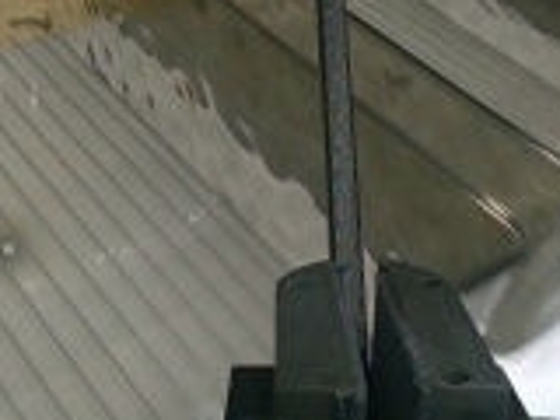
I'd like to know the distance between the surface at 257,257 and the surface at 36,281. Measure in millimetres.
~73 millimetres
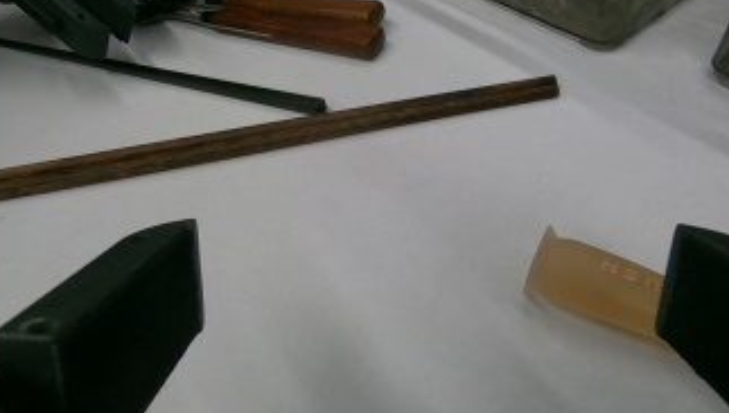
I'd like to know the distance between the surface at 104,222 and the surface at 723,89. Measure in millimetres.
~238 millimetres
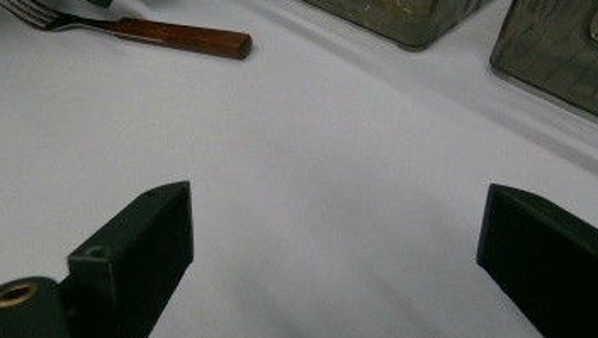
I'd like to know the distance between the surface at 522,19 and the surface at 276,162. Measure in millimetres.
~132 millimetres
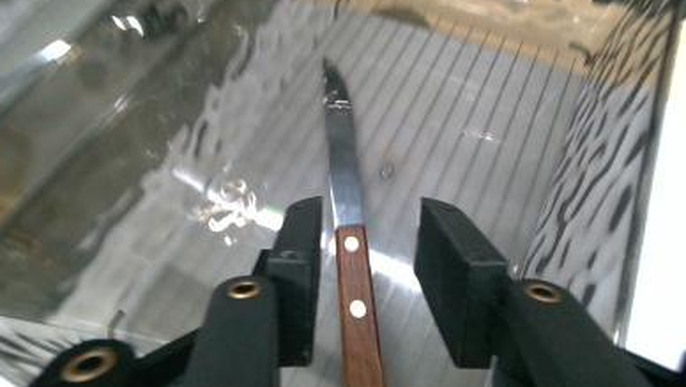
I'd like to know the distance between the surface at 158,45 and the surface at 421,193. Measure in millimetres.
~139 millimetres
